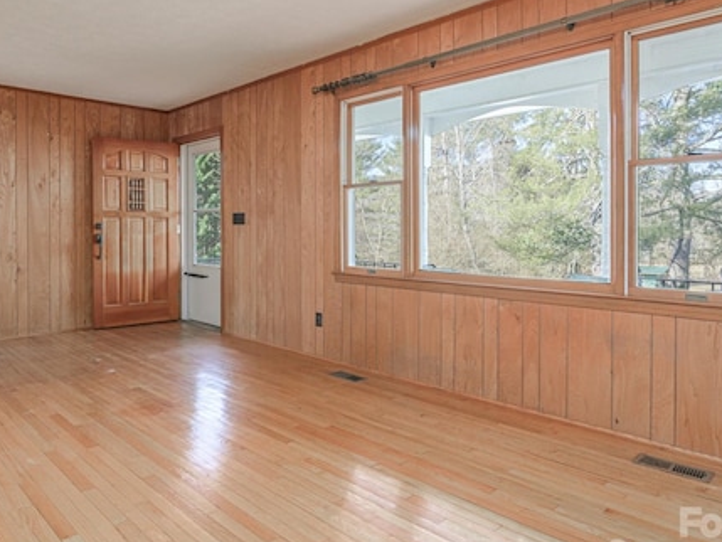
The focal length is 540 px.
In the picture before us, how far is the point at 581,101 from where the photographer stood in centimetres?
325

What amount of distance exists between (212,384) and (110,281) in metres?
2.71

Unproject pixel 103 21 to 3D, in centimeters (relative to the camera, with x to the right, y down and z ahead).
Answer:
(-180, -175, 357)

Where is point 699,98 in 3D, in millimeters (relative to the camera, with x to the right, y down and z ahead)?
(1671, -865, 2816)

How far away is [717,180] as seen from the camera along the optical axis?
2.79 m

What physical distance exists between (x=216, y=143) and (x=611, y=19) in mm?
4282

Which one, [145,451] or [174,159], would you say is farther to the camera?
[174,159]

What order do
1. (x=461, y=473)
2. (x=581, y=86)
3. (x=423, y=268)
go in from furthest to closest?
1. (x=423, y=268)
2. (x=581, y=86)
3. (x=461, y=473)

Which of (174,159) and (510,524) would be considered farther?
(174,159)

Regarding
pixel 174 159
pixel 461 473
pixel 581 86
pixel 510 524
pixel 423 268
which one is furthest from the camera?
pixel 174 159

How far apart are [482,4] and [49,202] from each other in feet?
15.6

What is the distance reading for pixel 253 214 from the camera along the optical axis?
17.6ft

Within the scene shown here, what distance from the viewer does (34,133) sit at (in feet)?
17.7

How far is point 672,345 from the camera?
292 centimetres

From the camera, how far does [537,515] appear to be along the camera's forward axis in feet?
7.33

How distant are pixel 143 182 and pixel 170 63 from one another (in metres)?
1.91

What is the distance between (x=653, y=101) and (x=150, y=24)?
3235 millimetres

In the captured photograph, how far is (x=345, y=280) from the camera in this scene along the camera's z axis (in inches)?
177

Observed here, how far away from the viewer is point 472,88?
3722 mm

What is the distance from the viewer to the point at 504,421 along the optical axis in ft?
10.8

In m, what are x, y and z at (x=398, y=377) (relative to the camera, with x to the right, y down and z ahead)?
(0.26, 0.80, 4.14)

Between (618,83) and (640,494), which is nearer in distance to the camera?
(640,494)

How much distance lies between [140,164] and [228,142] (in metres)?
1.22
